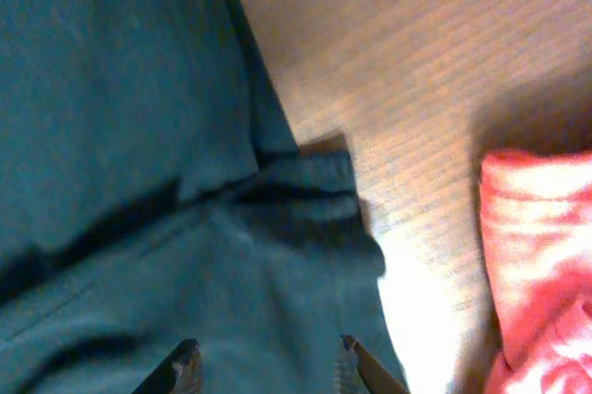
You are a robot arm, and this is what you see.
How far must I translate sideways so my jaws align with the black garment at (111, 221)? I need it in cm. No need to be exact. Best guess: 6 cm to the left.
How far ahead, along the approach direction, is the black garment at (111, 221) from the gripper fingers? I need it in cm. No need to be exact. 7 cm more.
